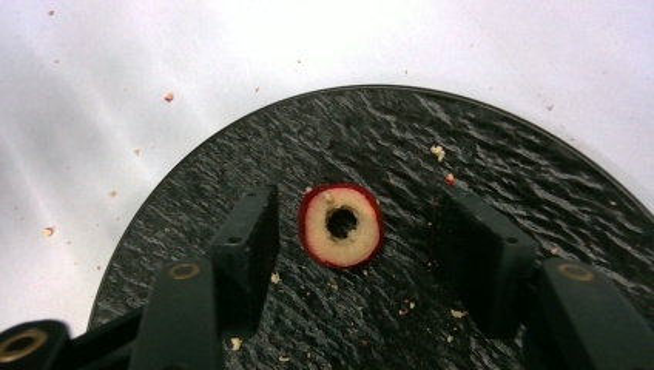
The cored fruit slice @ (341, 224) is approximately 2.8 cm in width.
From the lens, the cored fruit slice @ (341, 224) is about 11.4 cm away.
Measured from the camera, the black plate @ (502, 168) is 11.3 cm away.
